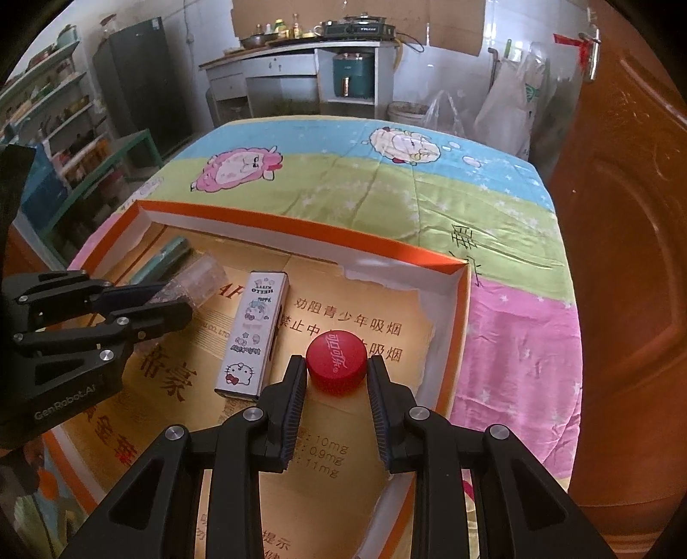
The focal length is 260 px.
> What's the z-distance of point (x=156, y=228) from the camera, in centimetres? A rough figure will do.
Approximately 22 cm.
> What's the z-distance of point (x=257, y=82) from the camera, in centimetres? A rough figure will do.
Approximately 125 cm.
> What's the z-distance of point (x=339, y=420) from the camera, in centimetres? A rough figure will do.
Approximately 12 cm.
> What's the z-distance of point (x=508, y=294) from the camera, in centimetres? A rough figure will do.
Approximately 16 cm.
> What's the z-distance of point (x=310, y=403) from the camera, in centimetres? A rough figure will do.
Approximately 12 cm.
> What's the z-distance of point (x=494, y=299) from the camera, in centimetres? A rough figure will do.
Approximately 16 cm.
